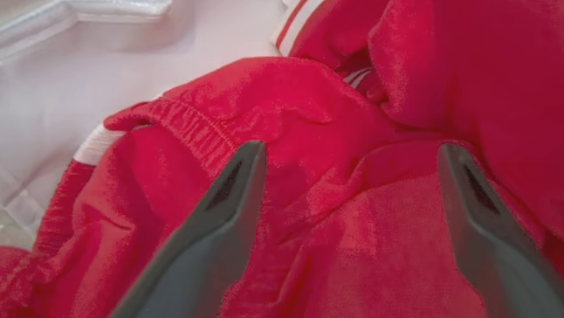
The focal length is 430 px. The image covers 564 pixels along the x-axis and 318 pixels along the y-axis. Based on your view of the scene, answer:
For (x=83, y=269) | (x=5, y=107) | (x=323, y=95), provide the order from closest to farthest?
(x=83, y=269)
(x=5, y=107)
(x=323, y=95)

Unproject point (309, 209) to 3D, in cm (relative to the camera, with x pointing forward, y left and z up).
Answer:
(16.7, -1.1, -1.9)

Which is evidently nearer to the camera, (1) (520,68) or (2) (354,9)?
(1) (520,68)

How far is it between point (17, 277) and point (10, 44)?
0.256 feet

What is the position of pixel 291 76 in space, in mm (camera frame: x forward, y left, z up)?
(187, -5, 37)

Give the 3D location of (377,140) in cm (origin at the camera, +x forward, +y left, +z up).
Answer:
(18.3, -4.2, 0.8)

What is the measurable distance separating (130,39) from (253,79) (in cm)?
5.3

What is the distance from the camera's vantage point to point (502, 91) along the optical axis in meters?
0.136

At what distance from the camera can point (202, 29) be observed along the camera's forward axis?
0.201 m

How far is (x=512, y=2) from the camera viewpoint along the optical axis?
0.111 m

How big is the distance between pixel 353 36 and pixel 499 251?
138mm

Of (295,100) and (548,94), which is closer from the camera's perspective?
(548,94)

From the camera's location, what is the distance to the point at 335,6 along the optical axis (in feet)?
0.607

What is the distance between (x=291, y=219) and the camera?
6.48 inches

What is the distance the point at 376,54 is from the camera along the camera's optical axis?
165 mm

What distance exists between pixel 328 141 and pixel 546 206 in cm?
8.8

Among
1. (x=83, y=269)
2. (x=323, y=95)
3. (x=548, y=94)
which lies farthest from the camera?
(x=323, y=95)

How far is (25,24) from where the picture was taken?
0.505ft

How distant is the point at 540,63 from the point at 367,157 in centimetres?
7.6

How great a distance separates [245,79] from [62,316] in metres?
0.106

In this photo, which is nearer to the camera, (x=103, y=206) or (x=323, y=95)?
(x=103, y=206)

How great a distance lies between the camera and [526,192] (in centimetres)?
14.8

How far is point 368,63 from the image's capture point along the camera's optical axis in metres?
0.198
